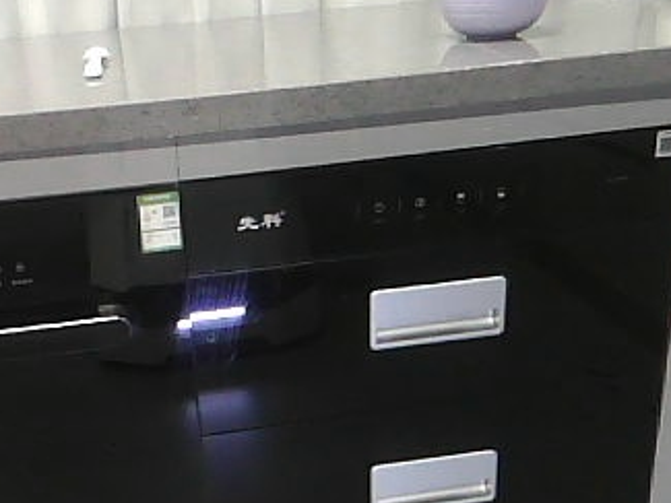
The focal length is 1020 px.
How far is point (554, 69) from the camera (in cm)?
106.5
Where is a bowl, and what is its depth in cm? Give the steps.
Pixel: (486, 9)
Opposite edges: (442, 10), (541, 10)
Size in pixels = 541 - 442 = 99 px
Actual size ~ 11.0 cm
Distance from the camera = focal length * actual size / size in pixels = 1020 * 11.0 / 99 = 113.3 cm
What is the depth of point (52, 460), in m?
1.185
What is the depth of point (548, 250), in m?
1.173
